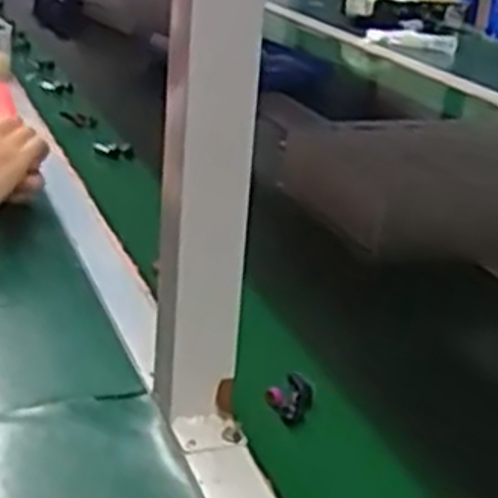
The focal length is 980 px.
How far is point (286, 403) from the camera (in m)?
0.618
